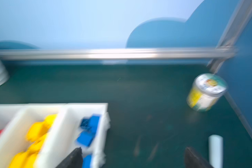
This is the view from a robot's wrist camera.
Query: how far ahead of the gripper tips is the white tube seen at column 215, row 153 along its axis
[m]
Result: That'd be 0.130m.
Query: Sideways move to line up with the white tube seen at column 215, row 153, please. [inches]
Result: 8.7in to the right.
